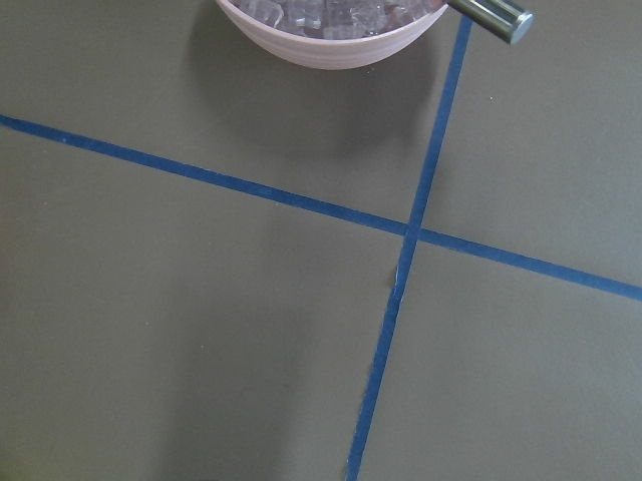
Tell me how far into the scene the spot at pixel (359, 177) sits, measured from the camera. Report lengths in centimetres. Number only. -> 37.2
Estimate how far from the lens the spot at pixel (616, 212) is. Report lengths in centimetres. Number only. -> 37.0
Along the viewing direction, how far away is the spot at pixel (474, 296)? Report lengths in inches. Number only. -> 14.2
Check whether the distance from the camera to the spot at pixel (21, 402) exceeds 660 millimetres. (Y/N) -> N
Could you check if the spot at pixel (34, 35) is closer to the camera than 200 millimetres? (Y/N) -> N
